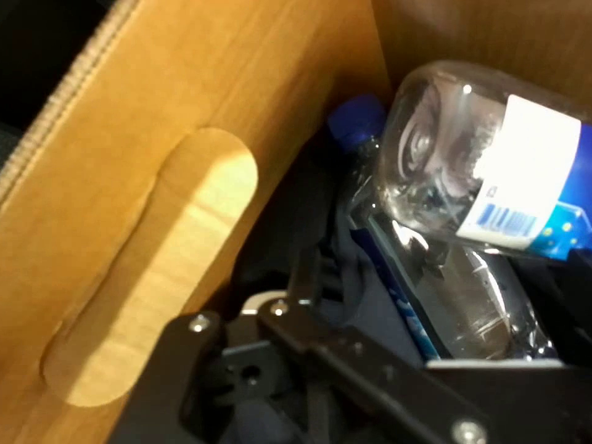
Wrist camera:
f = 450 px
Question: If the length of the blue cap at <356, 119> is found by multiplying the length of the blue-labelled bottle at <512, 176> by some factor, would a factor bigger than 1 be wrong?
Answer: Yes.

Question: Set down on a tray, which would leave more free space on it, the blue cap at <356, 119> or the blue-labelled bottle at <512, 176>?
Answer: The blue cap.

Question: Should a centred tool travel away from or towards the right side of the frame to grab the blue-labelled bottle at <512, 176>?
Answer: Towards.

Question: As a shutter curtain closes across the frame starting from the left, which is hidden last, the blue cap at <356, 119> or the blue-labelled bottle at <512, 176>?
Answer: The blue-labelled bottle.

